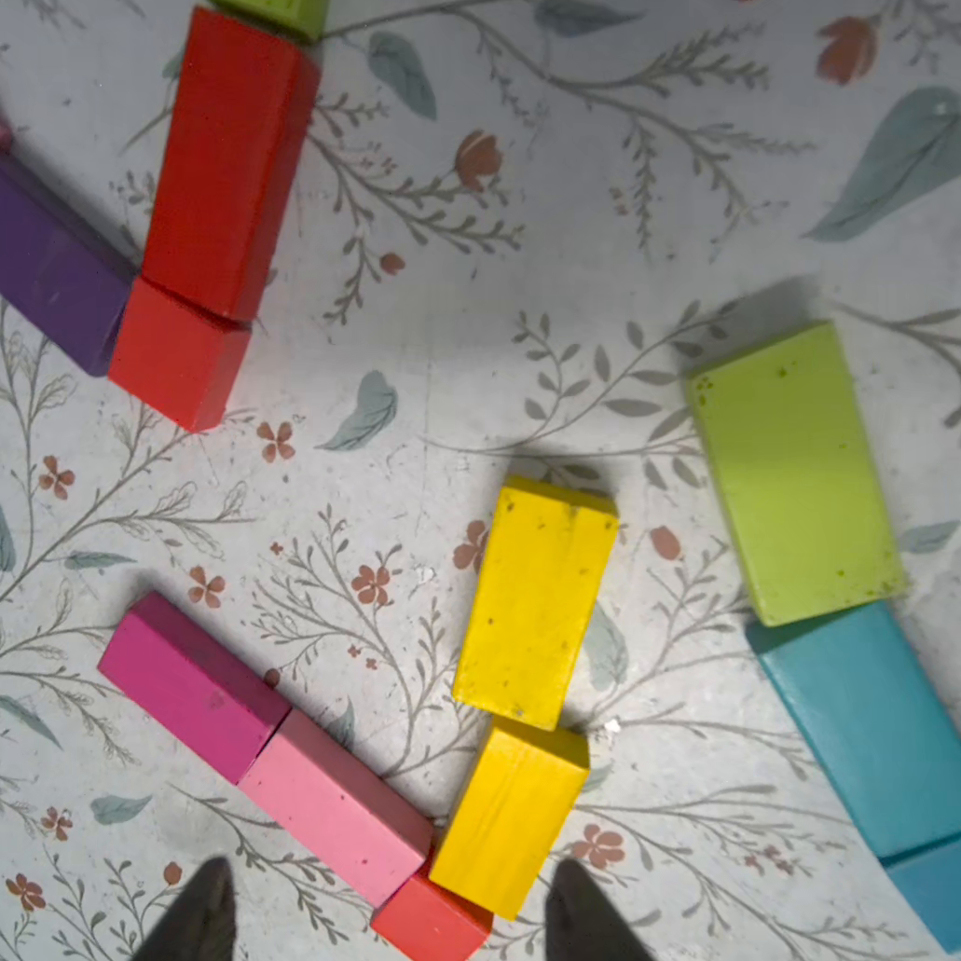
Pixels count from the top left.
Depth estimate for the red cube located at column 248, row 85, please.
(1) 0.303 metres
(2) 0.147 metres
(2)
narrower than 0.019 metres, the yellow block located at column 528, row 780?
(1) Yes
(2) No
(2)
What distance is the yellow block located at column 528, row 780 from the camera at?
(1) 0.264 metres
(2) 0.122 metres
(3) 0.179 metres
(3)
